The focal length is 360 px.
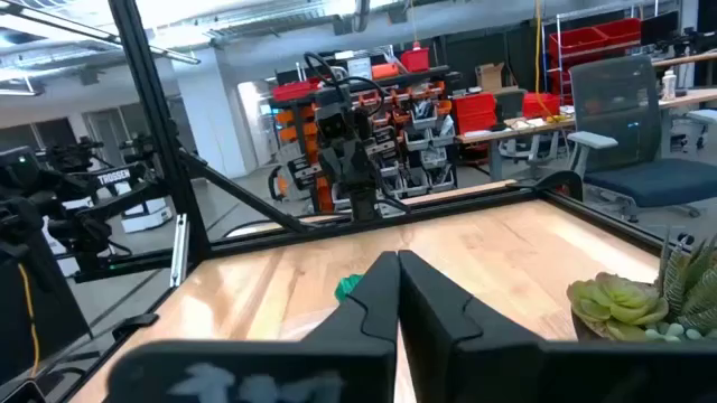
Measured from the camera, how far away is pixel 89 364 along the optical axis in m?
0.455

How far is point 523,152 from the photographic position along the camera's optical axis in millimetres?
3500

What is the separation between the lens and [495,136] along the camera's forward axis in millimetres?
2281

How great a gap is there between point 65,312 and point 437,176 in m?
2.395

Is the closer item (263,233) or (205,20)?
(263,233)

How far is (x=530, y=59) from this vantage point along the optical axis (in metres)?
4.334

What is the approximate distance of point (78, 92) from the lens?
14.482 ft

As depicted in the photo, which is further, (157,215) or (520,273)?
(157,215)

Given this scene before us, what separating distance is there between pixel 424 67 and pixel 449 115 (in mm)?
356

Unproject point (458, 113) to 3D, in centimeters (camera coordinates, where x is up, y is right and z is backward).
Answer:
(62.1, 67.8, -246.9)

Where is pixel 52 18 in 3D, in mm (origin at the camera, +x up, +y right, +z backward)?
(1762, -2914, -3389)

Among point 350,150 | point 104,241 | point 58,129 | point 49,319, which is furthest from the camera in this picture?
point 58,129

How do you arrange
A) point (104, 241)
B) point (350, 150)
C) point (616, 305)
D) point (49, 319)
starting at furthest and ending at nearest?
point (49, 319) > point (104, 241) > point (350, 150) > point (616, 305)

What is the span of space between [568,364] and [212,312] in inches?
22.33

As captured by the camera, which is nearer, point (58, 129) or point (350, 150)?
point (350, 150)

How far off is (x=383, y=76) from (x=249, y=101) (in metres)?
3.319

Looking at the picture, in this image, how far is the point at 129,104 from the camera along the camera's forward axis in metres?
4.481

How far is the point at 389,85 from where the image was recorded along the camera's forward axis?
2231 mm

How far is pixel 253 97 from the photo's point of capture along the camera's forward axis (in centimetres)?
502.4

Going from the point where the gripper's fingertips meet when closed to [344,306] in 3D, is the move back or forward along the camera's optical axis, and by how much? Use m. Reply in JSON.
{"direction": "back", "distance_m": 0.040}

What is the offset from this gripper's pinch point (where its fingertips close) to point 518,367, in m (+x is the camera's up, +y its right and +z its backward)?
(0.001, 0.006, 0.071)

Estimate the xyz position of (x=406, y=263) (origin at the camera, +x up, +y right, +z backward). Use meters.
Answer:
(-0.015, 0.012, -0.092)

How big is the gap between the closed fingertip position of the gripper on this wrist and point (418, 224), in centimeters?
62.4

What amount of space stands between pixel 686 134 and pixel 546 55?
1.544 meters

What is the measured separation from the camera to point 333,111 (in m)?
0.584

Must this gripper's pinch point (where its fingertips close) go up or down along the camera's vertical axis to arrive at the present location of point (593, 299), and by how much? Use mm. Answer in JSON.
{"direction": "down", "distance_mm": 57}

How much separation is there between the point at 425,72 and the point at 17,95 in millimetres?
5001
